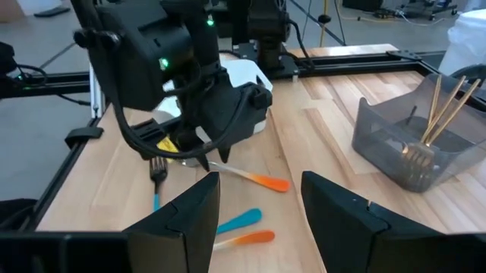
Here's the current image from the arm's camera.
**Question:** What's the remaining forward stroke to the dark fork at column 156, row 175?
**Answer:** The dark fork at column 156, row 175 is 21.8 cm ahead.

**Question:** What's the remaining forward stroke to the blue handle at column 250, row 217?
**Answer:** The blue handle at column 250, row 217 is 15.4 cm ahead.

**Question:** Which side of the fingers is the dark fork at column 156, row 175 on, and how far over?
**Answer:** For the dark fork at column 156, row 175: 13.4 cm left.

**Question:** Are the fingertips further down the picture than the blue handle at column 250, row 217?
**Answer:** No.

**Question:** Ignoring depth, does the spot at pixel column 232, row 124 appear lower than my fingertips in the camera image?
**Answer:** No.

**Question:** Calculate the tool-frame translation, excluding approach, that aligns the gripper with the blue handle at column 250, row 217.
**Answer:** Move the gripper 0.1 cm right and 14.3 cm down.

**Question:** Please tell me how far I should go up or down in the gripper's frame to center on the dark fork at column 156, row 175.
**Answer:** The up/down move of the end effector in its own frame that lines it up with the dark fork at column 156, row 175 is 12.1 cm down.

